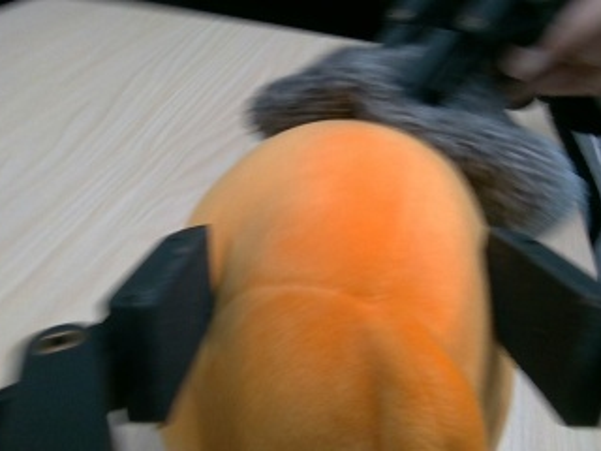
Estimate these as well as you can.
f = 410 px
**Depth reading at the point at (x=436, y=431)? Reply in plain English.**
Looks like 66 millimeters.

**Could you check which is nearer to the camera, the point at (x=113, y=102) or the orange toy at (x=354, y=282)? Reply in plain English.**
The orange toy at (x=354, y=282) is closer to the camera.

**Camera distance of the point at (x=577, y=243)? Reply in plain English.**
The point at (x=577, y=243) sits about 244 millimeters away.

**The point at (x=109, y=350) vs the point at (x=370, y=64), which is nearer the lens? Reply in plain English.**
The point at (x=109, y=350) is closer to the camera.

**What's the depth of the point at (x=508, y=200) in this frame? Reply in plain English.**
The point at (x=508, y=200) sits about 135 millimeters away.

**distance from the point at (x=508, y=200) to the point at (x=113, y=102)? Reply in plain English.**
approx 314 millimeters

